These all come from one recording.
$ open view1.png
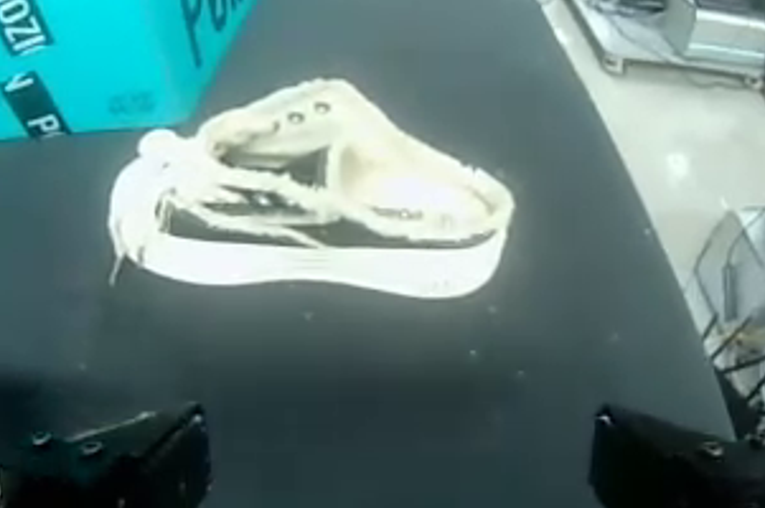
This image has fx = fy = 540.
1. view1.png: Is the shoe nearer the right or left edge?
left
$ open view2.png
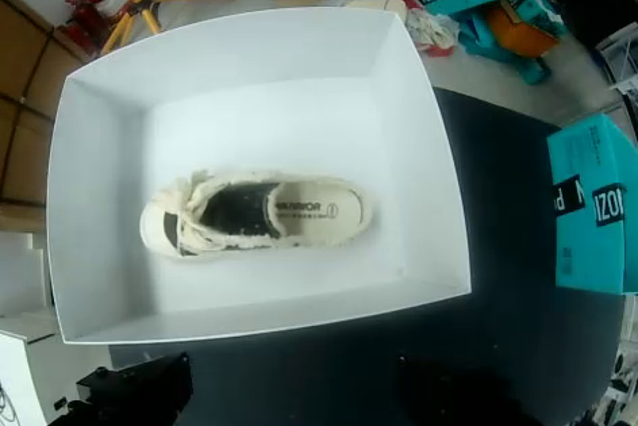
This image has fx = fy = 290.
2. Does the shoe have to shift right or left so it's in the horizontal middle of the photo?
right
